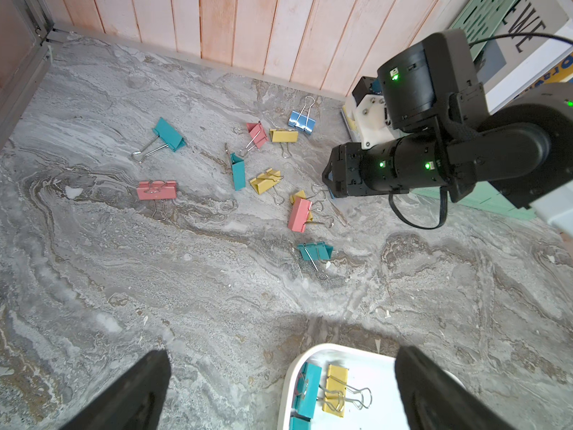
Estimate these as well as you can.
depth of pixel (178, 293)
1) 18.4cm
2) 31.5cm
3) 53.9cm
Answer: 2
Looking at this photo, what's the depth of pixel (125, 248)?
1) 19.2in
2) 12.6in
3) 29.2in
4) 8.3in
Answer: 2
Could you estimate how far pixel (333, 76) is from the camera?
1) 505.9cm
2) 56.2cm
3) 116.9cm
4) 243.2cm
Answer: 2
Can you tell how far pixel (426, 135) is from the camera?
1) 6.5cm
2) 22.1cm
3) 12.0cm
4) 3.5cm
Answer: 2
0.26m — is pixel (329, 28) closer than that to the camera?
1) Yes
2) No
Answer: 2
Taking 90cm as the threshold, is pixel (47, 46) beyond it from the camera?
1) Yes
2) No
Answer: 2
